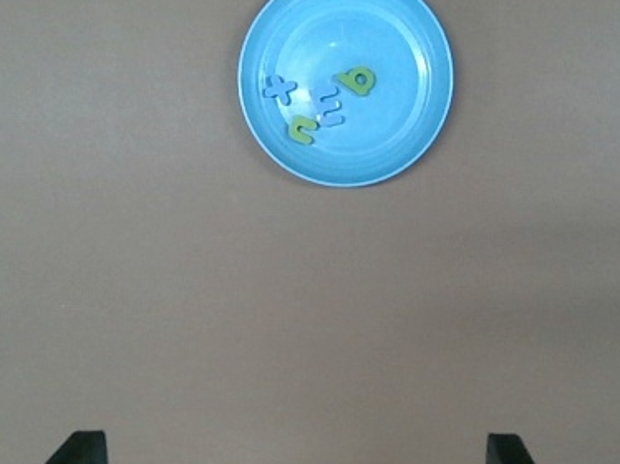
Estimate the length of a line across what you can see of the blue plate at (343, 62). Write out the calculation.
True span ≈ 19.8 cm
Edge pixels: (239, 77), (451, 77)
Apparent span = 451 − 239 = 212 px
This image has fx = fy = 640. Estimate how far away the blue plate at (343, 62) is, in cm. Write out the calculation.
Distance = focal length × true span ÷ apparent span = 640 × 19.8 ÷ 212 = 59.8 cm
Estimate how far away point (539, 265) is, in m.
0.635
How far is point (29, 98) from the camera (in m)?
0.625
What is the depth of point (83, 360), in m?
0.655
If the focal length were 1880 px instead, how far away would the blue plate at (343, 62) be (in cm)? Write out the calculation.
Distance = focal length × true span ÷ apparent span = 1880 × 19.8 ÷ 212 = 175.6 cm
